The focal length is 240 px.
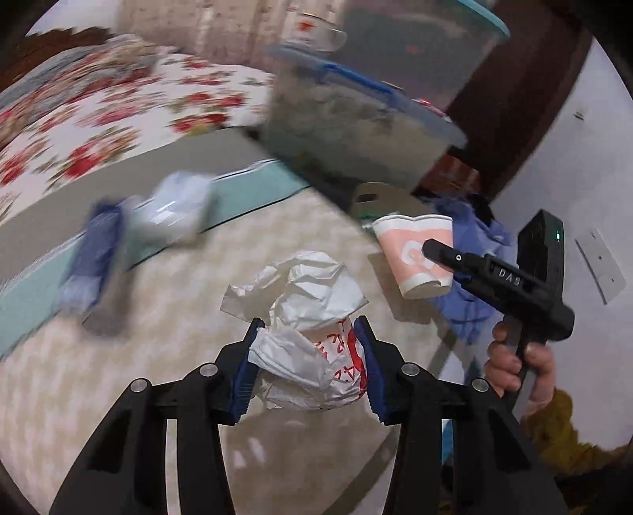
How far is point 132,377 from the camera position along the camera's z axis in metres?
0.14

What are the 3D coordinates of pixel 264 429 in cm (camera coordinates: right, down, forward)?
(-3.4, 12.3, 15.0)

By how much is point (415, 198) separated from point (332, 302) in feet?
1.43

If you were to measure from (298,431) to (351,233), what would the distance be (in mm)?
239

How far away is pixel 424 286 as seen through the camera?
0.695ft

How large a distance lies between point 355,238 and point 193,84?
101.7cm

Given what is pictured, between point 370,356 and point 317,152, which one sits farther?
point 317,152

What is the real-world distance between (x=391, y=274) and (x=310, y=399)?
0.752ft

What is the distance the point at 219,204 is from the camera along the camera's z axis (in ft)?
0.92

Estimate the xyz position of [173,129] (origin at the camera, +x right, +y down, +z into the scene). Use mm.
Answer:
(-341, -339, 464)

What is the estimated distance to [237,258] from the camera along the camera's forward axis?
240 millimetres

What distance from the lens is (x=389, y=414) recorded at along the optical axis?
6.1 centimetres

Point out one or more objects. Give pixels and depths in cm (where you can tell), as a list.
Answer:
- blue carton (93, 260)
- cup (415, 253): 22.4 cm
- pale packet (174, 209): 20.7 cm
- beige zigzag bedspread (118, 376): 13.1 cm

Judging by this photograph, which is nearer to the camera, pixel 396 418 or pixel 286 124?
pixel 396 418

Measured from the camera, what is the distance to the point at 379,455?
6.21 inches

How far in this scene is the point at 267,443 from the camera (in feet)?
0.47

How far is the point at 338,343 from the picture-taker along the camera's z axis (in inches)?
4.09

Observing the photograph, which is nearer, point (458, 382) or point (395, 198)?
point (458, 382)
